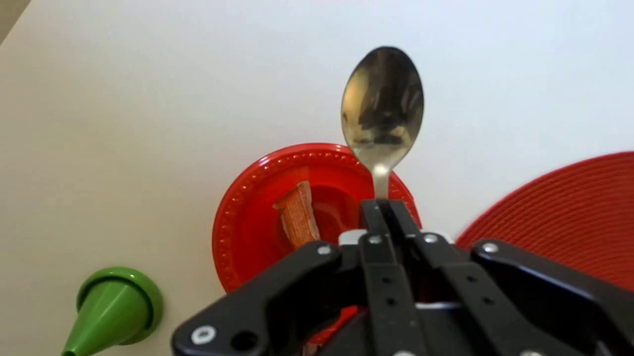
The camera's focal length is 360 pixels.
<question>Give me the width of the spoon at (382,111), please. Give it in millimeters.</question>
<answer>38 mm</answer>
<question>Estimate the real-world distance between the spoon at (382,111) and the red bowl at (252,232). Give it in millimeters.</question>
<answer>148 mm</answer>
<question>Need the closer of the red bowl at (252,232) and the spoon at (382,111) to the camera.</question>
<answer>The spoon</answer>
